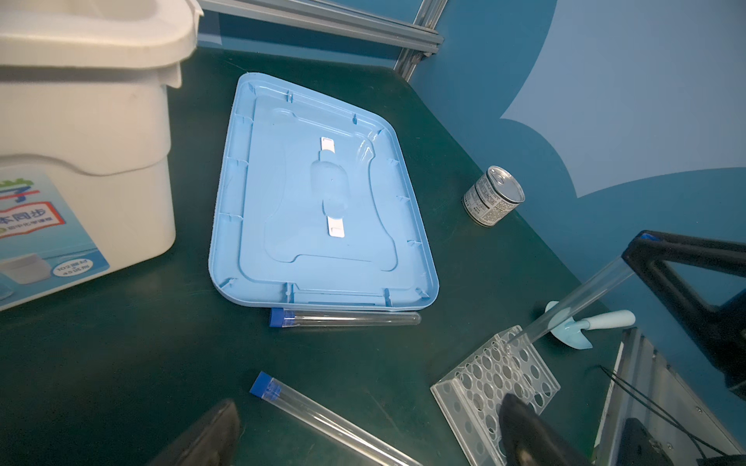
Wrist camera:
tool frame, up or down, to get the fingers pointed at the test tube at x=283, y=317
down

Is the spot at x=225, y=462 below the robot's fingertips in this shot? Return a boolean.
true

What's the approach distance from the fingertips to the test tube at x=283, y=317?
approx. 12.3 cm

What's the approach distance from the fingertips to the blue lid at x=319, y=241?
approx. 20.5 cm

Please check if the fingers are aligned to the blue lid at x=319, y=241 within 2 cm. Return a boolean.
false

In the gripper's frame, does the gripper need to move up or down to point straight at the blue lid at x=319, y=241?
down

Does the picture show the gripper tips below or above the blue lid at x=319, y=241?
below

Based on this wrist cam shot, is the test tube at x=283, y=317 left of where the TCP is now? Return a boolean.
true

